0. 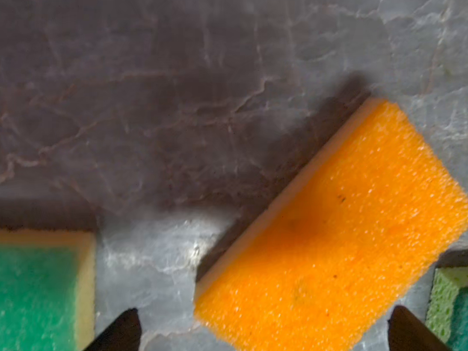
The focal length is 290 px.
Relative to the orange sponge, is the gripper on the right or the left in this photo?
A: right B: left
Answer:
B
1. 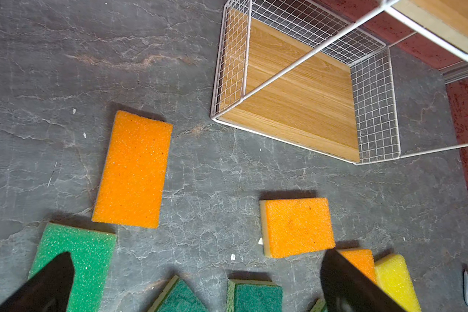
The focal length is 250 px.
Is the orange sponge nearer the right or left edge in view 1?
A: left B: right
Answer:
A
